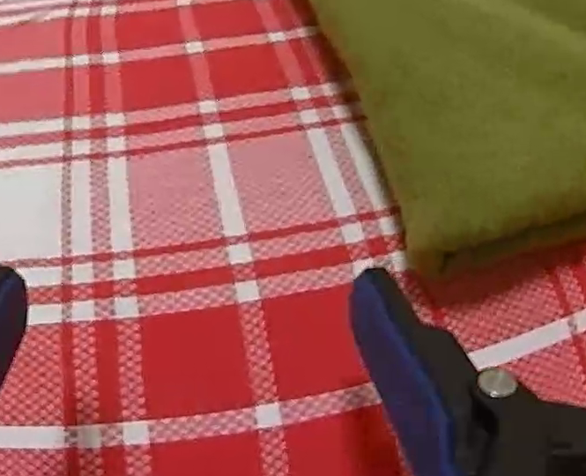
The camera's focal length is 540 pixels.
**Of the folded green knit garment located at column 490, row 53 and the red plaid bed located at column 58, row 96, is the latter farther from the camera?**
yes

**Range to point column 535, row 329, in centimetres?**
I'd say 17.3 cm.

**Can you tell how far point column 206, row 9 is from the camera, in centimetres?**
Its depth is about 25.1 cm.

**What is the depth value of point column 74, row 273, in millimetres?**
About 173 mm.

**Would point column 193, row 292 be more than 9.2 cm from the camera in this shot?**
yes

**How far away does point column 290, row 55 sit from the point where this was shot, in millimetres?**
Its depth is about 236 mm.

